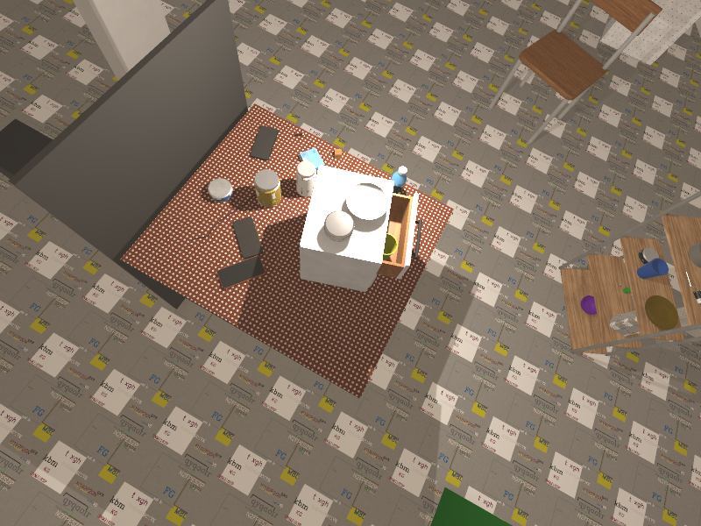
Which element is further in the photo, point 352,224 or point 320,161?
point 320,161

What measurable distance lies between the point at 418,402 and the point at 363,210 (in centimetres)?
128.5

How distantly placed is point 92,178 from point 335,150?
2.692ft

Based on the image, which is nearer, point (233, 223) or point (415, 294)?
point (233, 223)

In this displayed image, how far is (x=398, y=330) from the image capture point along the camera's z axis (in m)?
2.11

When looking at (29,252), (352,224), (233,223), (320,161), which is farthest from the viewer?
(29,252)

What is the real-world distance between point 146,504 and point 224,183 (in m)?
1.48

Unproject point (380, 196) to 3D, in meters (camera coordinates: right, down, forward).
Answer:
(0.090, -0.197, 1.131)

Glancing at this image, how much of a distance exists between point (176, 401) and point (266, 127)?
1.37 meters

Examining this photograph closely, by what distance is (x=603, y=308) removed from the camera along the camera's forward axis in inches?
80.14

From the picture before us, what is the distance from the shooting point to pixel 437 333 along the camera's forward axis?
7.002ft

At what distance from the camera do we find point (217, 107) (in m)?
1.44

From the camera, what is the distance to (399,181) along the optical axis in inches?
53.86

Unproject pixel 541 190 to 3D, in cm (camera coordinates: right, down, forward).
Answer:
(129.3, -49.0, 257.1)

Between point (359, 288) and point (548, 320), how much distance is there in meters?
1.49

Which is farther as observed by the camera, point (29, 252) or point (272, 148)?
point (29, 252)

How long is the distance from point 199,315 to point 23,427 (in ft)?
2.92

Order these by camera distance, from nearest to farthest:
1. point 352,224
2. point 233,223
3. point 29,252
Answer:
point 352,224 → point 233,223 → point 29,252

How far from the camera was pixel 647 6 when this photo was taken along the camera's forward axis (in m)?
2.06

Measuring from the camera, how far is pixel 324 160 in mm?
1508

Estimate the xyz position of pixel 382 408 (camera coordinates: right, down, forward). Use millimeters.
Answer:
(165, 754, 1958)

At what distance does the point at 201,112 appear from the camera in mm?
1361

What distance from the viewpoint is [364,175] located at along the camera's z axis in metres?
1.17
